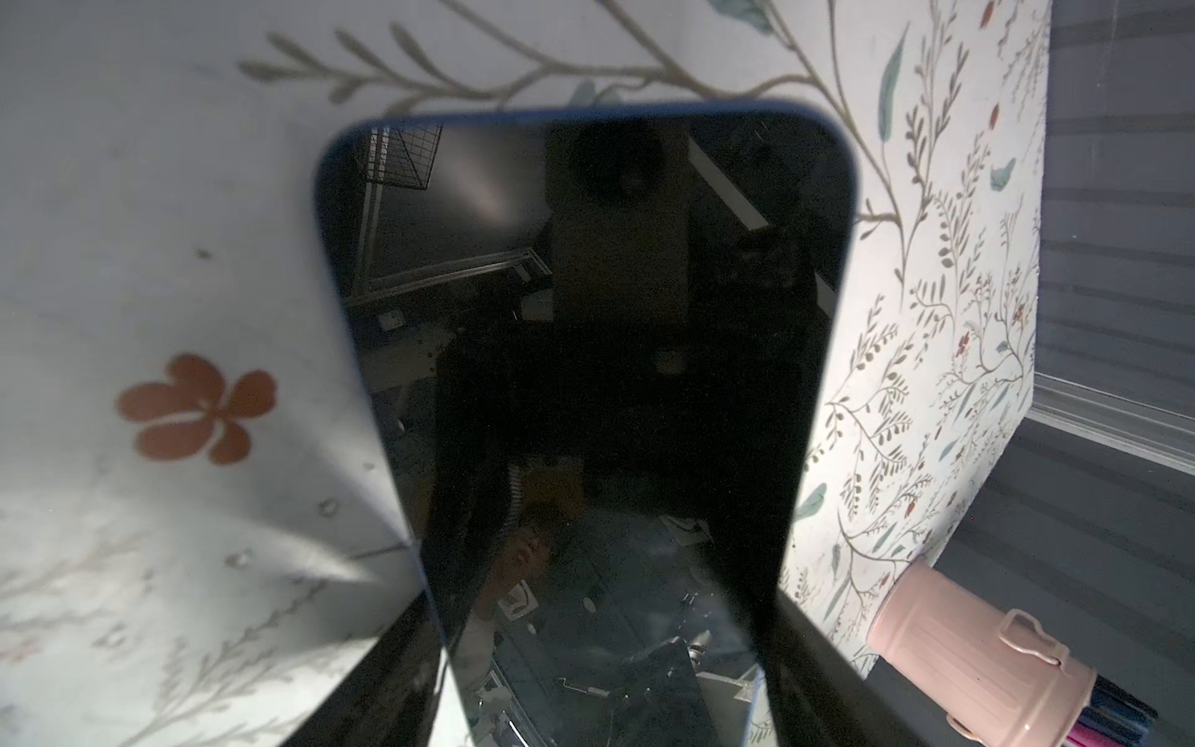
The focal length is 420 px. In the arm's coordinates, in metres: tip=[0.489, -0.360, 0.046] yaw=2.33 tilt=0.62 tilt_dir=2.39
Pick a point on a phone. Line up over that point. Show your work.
Phone: at (554, 493)
Spot straight below the gripper: (550, 548)
Gap right in the image ≈ -0.002 m
Gap up in the image ≈ 0.024 m
Image right, in the arm's axes = (cos(yaw), sin(yaw)) = (cos(2.33), sin(2.33)) = (-0.688, 0.725)
Image up, in the arm's axes = (-sin(yaw), cos(yaw)) = (-0.725, -0.688)
Move = gap right * image right + gap up * image up = -0.002 * (-0.688, 0.725) + 0.024 * (-0.725, -0.688) = (-0.016, -0.018) m
Goal = tip + move = (0.489, -0.360) + (-0.016, -0.018) = (0.473, -0.378) m
Length of the move = sqrt((-0.016)^2 + (-0.018)^2) = 0.024 m
Lined up before moving (within 0.02 m)? 0.024 >= 0.02, so no
